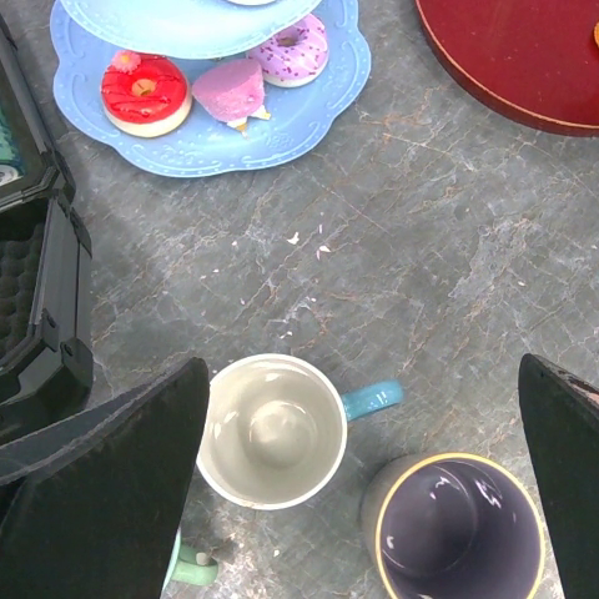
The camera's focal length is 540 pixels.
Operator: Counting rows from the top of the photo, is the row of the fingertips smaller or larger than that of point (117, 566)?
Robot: smaller
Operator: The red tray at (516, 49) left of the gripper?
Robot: no
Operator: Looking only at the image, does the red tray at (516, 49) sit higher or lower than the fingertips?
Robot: higher
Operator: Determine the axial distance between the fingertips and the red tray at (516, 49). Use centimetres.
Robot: 40.6 cm
